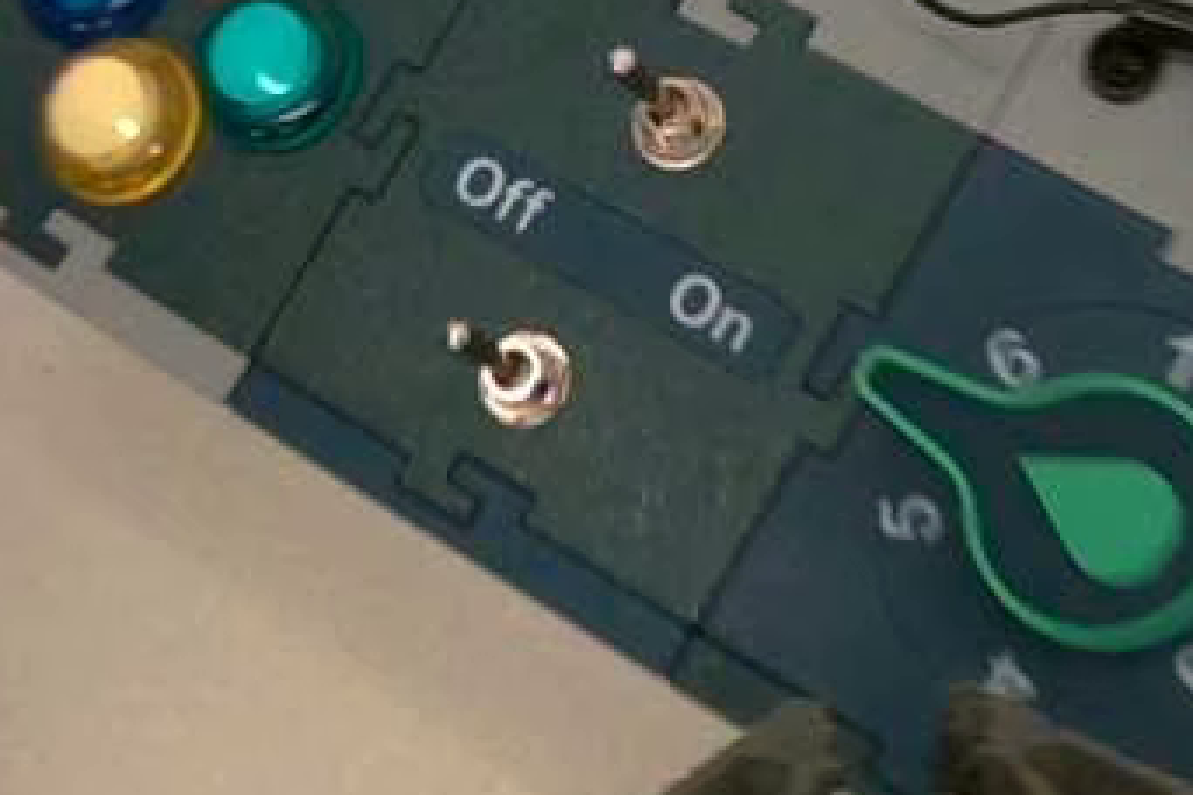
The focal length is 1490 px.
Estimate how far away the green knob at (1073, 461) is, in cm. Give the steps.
True size ≈ 3.8 cm
Endpoints: (964, 532), (1175, 395)
Size in pixels = √((1175 − 964)² + (532 − 395)²) = 252 px
Depth = focal length × true size / size in pixels = 1490 × 3.8 / 252 = 22.5 cm
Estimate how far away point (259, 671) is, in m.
0.356
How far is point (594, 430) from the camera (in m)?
0.264
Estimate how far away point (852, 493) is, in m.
0.255
